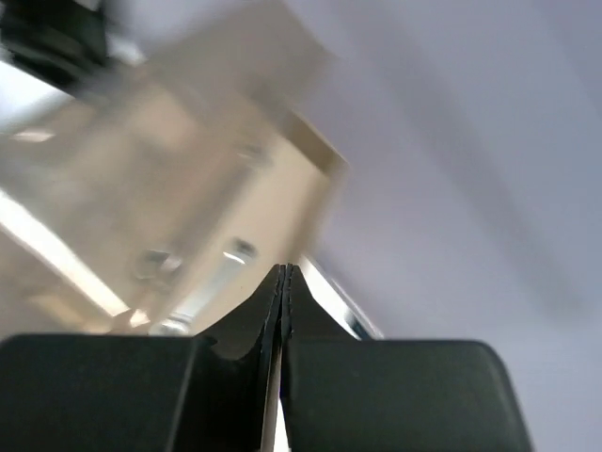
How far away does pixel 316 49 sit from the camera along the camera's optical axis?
1.825 ft

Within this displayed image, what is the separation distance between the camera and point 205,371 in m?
0.042

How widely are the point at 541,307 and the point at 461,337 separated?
0.545 feet

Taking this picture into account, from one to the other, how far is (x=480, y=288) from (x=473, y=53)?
0.395 m

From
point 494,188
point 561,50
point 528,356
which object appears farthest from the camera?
point 528,356

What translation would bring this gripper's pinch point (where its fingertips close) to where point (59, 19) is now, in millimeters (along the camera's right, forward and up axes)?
(-180, 132, 180)

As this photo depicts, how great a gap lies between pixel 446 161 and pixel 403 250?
0.622 ft

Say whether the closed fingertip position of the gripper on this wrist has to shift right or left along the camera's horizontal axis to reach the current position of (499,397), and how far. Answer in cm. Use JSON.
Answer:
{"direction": "right", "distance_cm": 2.3}

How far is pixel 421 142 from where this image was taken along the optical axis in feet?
1.852

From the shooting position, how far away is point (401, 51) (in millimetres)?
509

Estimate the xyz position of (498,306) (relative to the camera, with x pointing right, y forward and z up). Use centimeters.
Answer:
(35.7, 66.4, -13.6)

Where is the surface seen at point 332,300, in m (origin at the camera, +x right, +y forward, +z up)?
(0.064, 0.757, -0.142)

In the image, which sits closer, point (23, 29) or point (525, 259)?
point (23, 29)

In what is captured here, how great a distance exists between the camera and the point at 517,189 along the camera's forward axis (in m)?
0.542

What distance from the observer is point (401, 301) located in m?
0.759

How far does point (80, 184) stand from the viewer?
299 millimetres

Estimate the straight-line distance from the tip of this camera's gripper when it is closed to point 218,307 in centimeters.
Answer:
20.8

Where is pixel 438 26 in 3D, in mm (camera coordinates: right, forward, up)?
(179, 474, 266)

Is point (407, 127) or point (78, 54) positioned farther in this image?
point (407, 127)

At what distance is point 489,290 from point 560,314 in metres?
0.116

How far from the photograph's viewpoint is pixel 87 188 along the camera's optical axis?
30.1 centimetres

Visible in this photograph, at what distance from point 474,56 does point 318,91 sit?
0.230 metres

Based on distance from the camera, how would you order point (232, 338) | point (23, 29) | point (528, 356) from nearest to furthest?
1. point (232, 338)
2. point (23, 29)
3. point (528, 356)

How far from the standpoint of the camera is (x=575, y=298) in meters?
0.592

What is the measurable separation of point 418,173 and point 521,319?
0.332 meters

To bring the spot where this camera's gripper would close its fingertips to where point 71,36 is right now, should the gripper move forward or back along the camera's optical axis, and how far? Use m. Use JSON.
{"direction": "forward", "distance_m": 0.135}

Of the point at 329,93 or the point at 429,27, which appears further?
the point at 329,93
